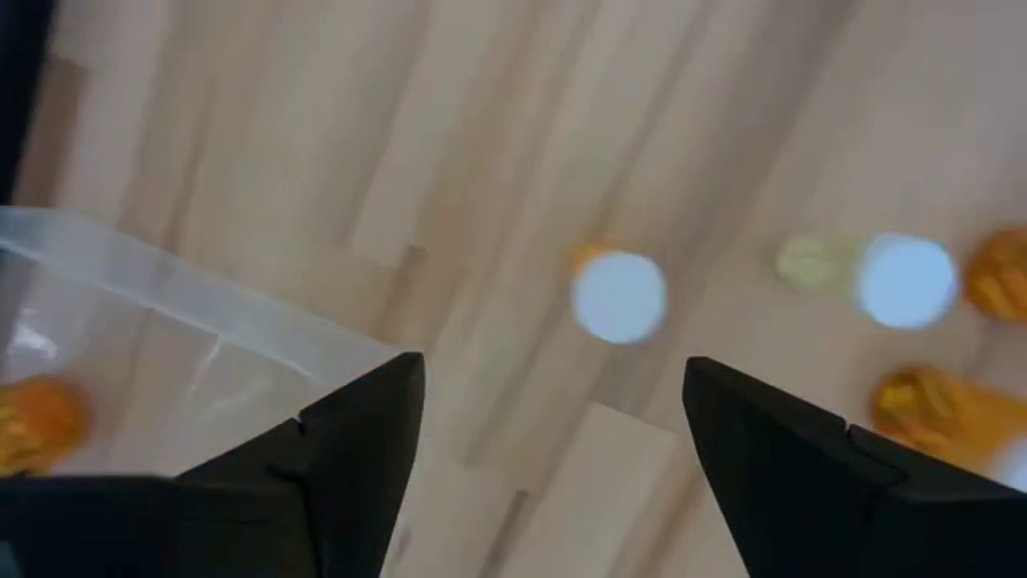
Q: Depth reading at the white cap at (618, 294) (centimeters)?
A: 14.6 centimeters.
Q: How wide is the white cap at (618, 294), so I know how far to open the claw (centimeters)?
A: 2.7 centimeters.
